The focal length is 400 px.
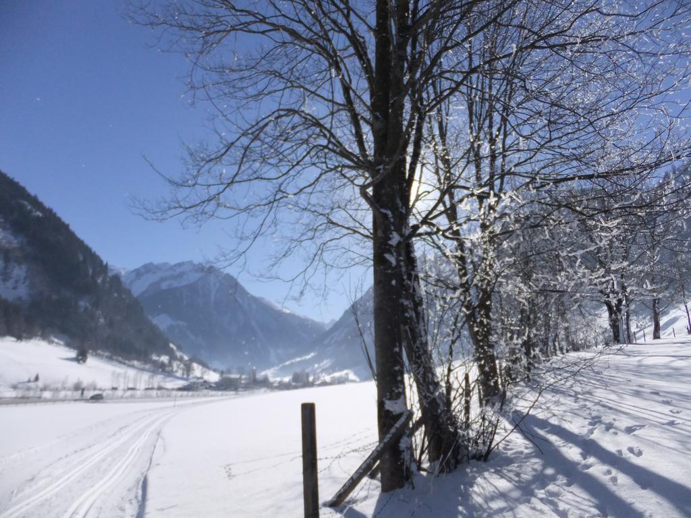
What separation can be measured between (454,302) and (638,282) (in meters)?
9.82

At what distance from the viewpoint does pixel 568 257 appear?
5.93 m

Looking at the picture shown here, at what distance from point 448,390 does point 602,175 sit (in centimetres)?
326

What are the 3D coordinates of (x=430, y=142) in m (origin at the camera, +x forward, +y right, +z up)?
(6.20, 1.32, 1.82)

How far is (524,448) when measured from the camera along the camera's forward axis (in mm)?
4949

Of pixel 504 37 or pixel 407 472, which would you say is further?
pixel 504 37

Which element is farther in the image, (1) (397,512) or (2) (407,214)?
(2) (407,214)

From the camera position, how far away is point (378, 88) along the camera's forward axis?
17.2 feet

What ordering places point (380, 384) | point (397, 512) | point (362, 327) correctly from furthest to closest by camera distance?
point (362, 327) > point (380, 384) > point (397, 512)

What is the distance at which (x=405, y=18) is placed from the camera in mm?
5156

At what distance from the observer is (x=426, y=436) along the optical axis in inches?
184

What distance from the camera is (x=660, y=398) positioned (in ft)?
18.9

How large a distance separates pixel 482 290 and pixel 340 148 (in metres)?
2.66

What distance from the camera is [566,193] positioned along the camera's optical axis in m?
6.10

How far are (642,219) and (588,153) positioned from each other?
1.17m

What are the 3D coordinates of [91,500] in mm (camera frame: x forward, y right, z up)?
(8727, -5581, -5299)

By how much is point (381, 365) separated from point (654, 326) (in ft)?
99.6

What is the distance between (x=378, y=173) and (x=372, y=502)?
377 centimetres

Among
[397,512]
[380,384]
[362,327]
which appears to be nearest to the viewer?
[397,512]

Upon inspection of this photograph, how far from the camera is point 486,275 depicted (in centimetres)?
505

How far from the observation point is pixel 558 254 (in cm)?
539

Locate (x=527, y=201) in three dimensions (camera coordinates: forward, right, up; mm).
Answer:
(5082, 2326, 738)

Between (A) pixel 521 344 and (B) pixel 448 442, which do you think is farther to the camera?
(A) pixel 521 344
